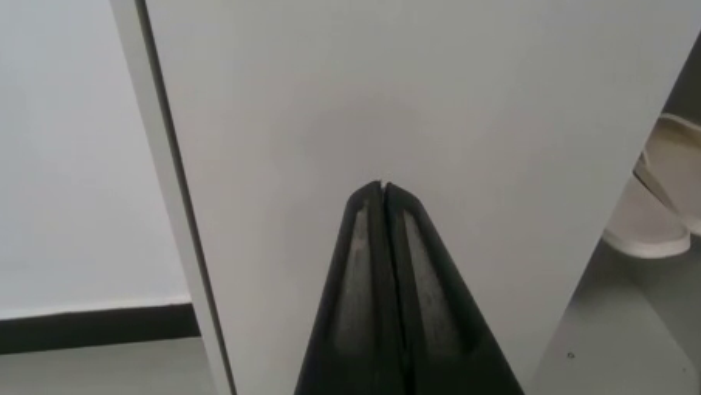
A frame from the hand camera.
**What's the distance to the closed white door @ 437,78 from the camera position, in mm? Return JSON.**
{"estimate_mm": 198}

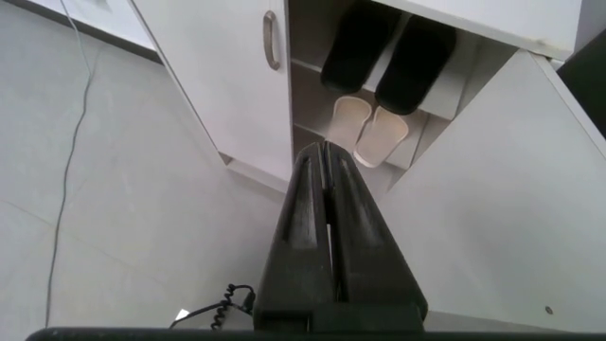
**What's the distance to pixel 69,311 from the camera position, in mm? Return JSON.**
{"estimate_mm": 1016}

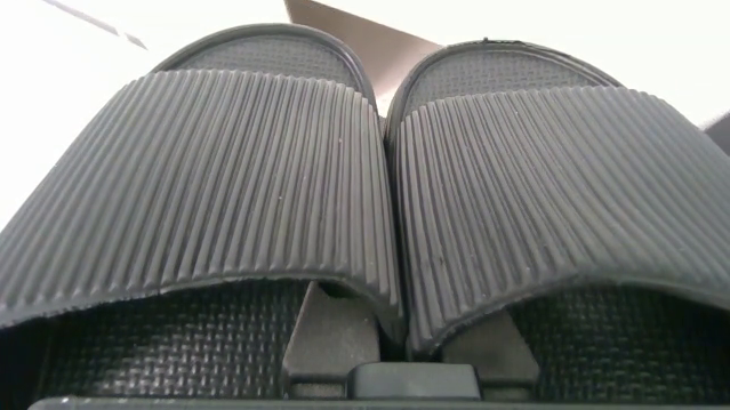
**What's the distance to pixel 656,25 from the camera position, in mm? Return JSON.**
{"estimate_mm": 398}

